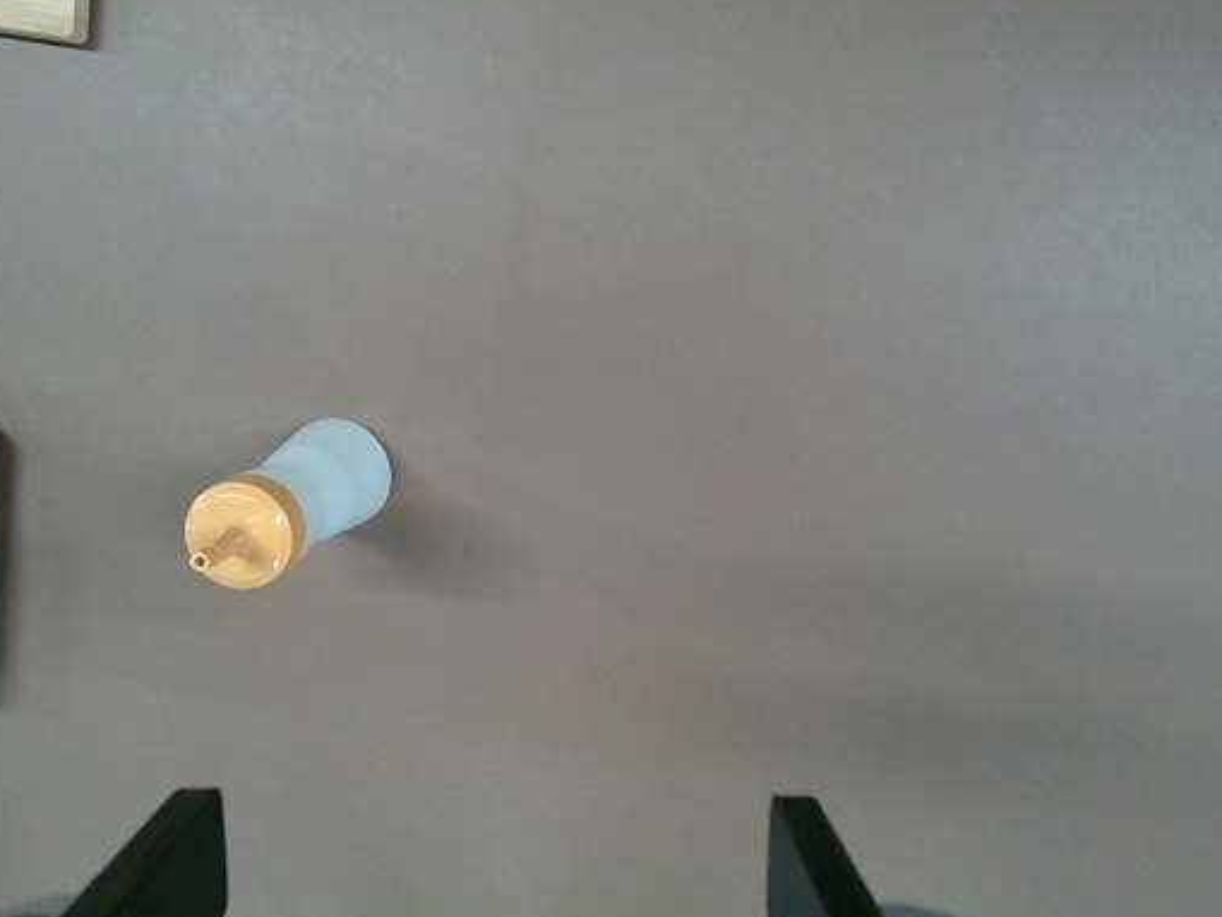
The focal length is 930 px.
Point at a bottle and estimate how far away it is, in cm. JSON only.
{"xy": [327, 478], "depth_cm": 49.7}
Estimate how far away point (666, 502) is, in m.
0.583
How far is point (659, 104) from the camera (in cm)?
53.7
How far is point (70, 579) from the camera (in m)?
0.621
